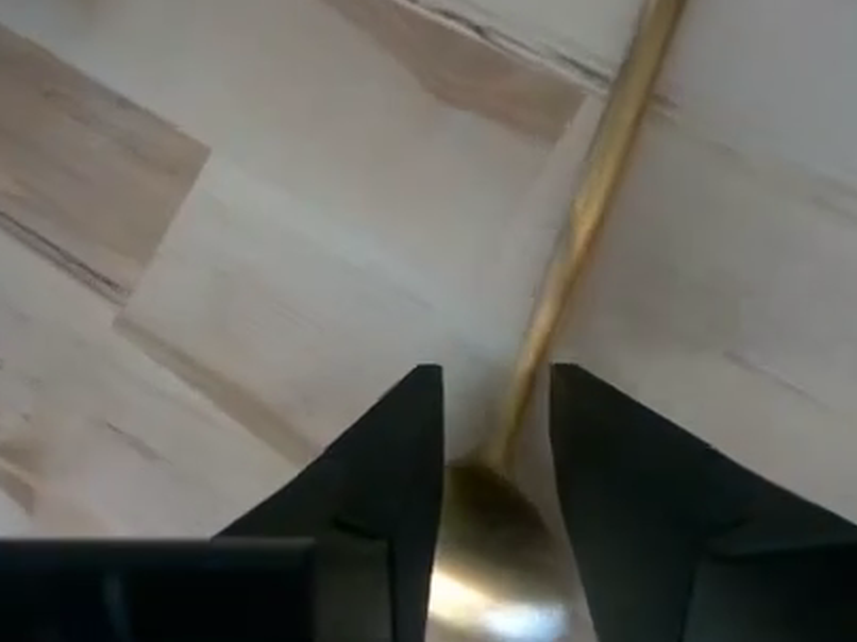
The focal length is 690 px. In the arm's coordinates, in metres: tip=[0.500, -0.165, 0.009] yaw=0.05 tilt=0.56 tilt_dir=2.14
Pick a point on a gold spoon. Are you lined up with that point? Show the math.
Gold spoon: at (498, 587)
Where the gripper would land: (510, 396)
Error right in the image ≈ -0.003 m
Error up in the image ≈ -0.032 m
Image right, in the arm's axes = (cos(yaw), sin(yaw)) = (cos(0.05), sin(0.05)) = (0.999, 0.050)
Image up, in the arm's axes = (-sin(yaw), cos(yaw)) = (-0.050, 0.999)
Move = error right * image right + error up * image up = -0.003 * (0.999, 0.050) + (-0.032) * (-0.050, 0.999) = (-0.001, -0.032) m
New position = tip + move = (0.500, -0.165) + (-0.001, -0.032) = (0.499, -0.197) m
Length of the move = sqrt((-0.001)^2 + (-0.032)^2) = 0.032 m
Lined up (within 0.02 m)? 0.032 >= 0.02, so no
